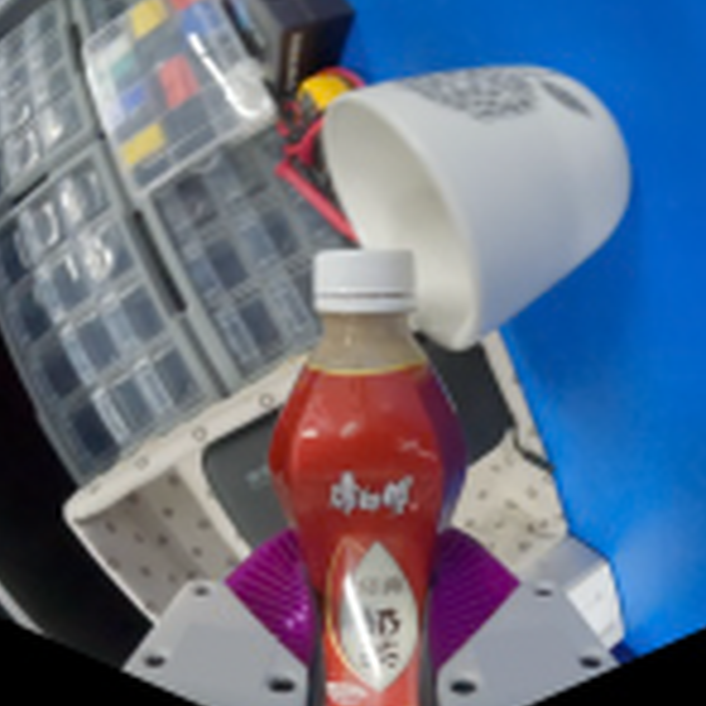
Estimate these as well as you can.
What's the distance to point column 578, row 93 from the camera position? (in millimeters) 105 mm
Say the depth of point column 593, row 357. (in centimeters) 19.4 cm
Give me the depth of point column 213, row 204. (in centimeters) 32.8 cm
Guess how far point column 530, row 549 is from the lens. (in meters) 0.318 m
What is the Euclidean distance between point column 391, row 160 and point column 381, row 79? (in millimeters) 142 mm
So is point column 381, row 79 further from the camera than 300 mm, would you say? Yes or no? no
